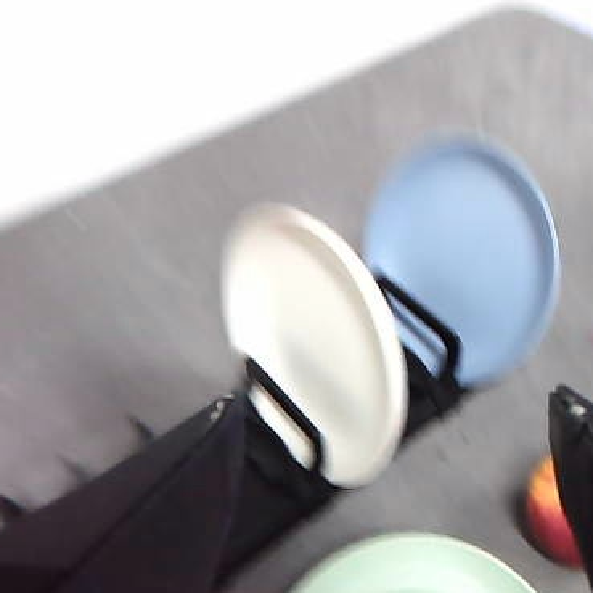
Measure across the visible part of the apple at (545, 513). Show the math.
True span: about 6.5 cm
Endpoints: (533, 472), (559, 561)
Apparent span = sqrt((559 - 533)^2 + (561 - 472)^2) = 93 px
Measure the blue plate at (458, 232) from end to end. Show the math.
True span: about 19.3 cm
Endpoints: (403, 160), (541, 338)
Apparent span = sqrt((541 - 403)^2 + (338 - 160)^2) = 225 px
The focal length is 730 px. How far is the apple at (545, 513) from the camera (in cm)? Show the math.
Distance = focal length * true span / apparent span = 730 * 6.5 / 93 = 51.0 cm
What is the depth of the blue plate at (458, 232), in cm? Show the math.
Distance = focal length * true span / apparent span = 730 * 19.3 / 225 = 62.6 cm
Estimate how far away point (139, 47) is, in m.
0.808
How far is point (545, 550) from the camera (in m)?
0.526
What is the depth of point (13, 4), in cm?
70.2
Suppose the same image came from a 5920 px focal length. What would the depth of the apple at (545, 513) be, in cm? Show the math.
Distance = focal length * true span / apparent span = 5920 * 6.5 / 93 = 413.8 cm
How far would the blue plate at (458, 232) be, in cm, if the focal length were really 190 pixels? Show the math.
Distance = focal length * true span / apparent span = 190 * 19.3 / 225 = 16.3 cm
